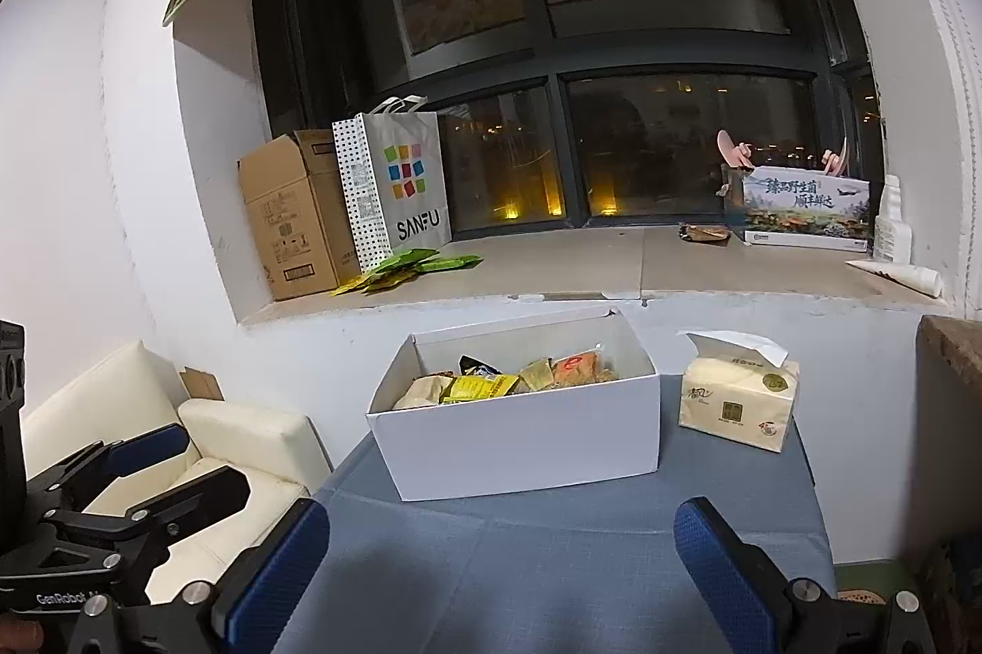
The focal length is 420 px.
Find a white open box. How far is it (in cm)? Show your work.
Pixel: (526, 443)
Edges: (367, 420), (659, 385)
Size in pixels = √((659 - 367)² + (420 - 385)²) = 294 px
True size ≈ 27.7 cm
Distance = focal length × true size / size in pixels = 420 × 27.7 / 294 = 39.6 cm
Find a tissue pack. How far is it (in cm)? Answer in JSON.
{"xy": [740, 402], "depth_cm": 39.3}
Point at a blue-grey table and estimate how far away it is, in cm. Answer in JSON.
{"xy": [526, 627], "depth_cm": 29.0}
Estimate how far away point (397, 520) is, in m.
0.420
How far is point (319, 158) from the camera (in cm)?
77.8
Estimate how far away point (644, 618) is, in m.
0.273
